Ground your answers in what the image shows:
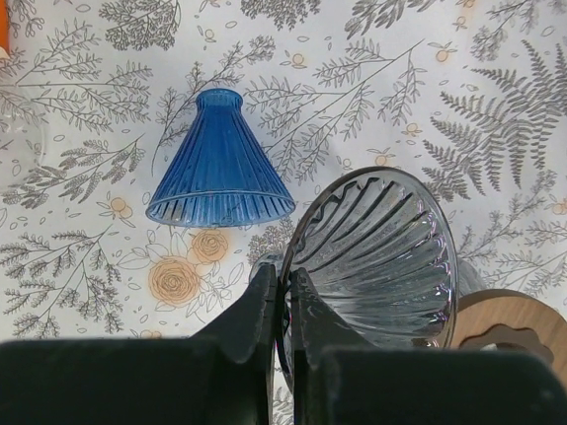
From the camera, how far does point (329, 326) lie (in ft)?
0.280

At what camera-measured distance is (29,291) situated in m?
0.295

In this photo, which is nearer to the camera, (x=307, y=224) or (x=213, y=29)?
(x=307, y=224)

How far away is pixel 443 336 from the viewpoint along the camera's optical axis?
0.181 metres

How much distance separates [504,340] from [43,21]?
0.353 m

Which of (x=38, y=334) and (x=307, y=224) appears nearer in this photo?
(x=307, y=224)

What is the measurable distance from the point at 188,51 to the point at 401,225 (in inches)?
7.69

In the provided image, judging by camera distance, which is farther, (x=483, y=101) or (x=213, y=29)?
(x=483, y=101)

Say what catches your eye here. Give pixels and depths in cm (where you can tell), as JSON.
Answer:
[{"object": "clear glass dripper", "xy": [375, 261]}, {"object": "blue ribbed cone", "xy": [217, 167], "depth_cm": 23.3}, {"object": "wooden collar", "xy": [514, 329], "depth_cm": 20.8}]

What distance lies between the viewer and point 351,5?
27.6 centimetres

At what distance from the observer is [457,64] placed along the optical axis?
288 millimetres

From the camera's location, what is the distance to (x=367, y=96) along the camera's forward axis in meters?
0.288

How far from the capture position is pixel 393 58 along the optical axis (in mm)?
284

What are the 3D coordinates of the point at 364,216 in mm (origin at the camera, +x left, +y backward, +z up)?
(-36, -170, -2)

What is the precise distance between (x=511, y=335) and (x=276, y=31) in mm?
246

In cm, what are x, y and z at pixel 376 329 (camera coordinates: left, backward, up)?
(-4.3, -17.5, -5.4)

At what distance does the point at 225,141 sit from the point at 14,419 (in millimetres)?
227

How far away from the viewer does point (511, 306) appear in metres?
0.207
